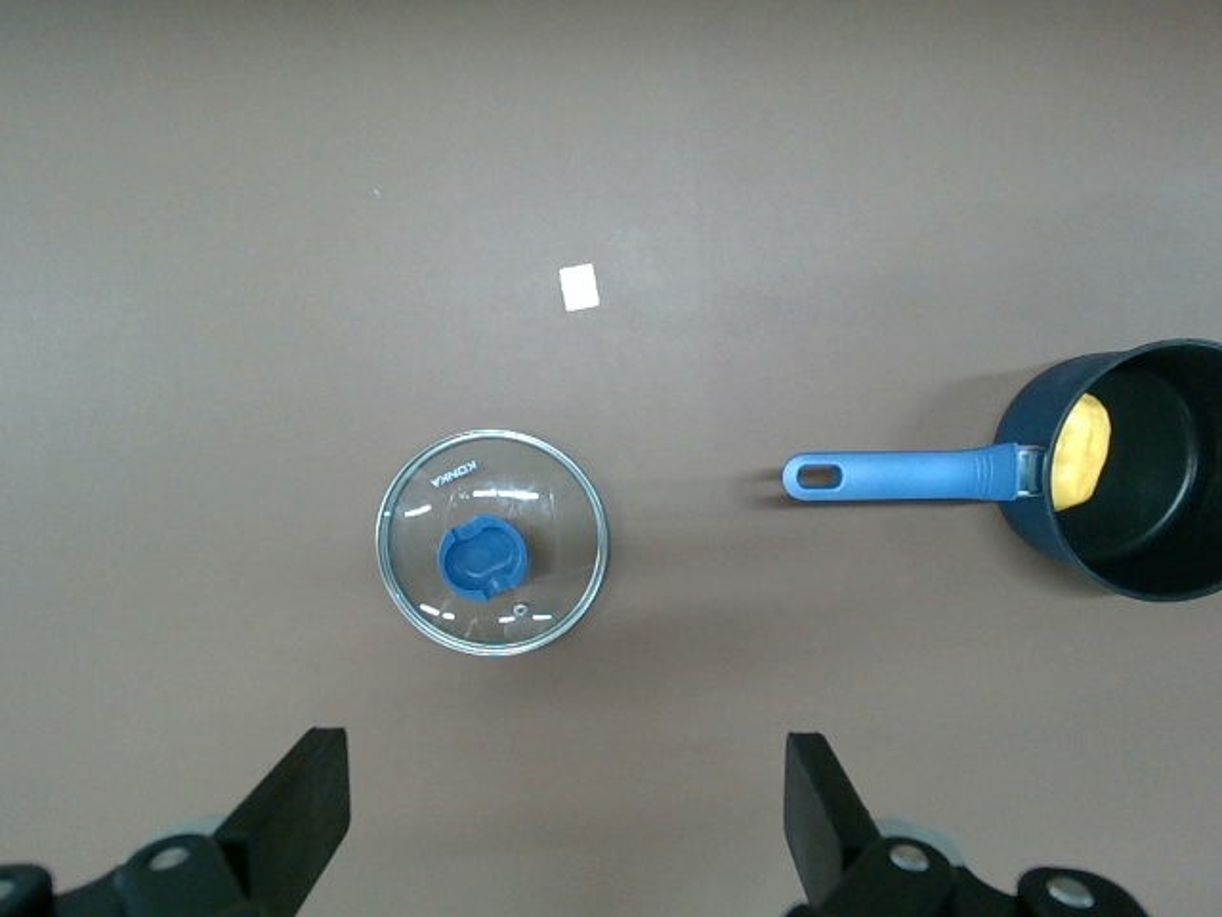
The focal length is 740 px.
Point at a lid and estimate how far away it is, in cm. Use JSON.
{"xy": [495, 568], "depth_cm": 50.5}
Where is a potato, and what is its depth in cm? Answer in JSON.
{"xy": [1083, 453], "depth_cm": 50.5}
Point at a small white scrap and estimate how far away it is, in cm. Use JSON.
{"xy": [581, 287], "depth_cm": 53.8}
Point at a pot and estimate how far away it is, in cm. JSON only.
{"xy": [1148, 516], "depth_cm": 54.4}
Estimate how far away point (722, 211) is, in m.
0.53
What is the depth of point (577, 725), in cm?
57.0
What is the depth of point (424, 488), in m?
0.55
